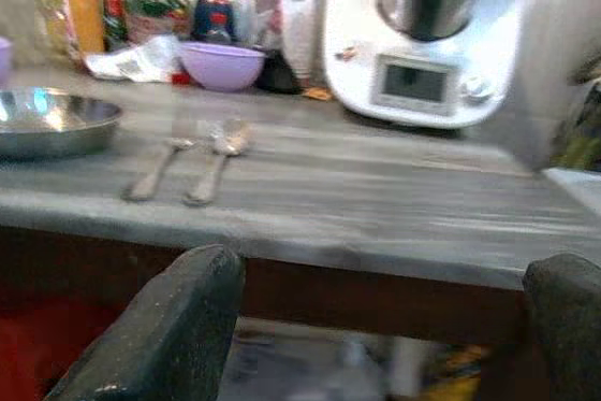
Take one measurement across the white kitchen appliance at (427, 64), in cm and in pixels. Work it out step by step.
Actual size ≈ 28.0 cm
Edges: (324, 64), (515, 64)
Size in pixels = 515 − 324 = 191 px
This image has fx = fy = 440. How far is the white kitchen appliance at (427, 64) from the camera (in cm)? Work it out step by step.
Distance from the camera = focal length × actual size / size in pixels = 440 × 28.0 / 191 = 64.5 cm
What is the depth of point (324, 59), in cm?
64.1
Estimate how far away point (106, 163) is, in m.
0.361
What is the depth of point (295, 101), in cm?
73.2
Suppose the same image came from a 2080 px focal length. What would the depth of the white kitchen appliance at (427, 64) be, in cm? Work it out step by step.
Distance from the camera = focal length × actual size / size in pixels = 2080 × 28.0 / 191 = 304.9 cm
